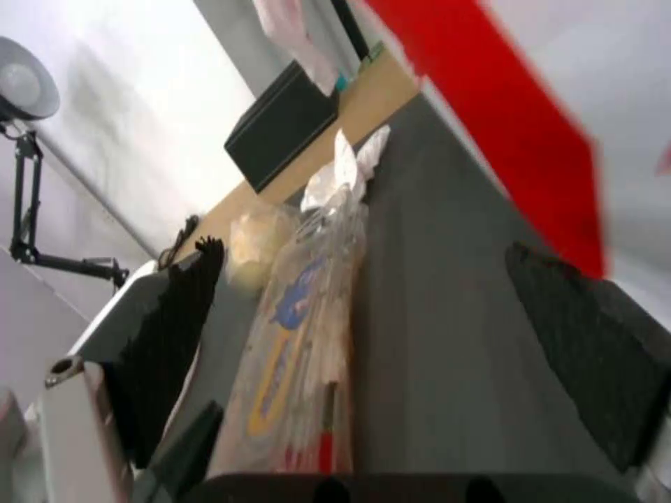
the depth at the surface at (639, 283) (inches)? 4.7 in
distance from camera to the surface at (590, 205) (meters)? 0.117 m
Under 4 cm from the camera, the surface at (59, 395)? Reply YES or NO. NO
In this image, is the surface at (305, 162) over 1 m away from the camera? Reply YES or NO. NO
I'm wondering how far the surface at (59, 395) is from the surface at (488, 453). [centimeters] 16.5 cm
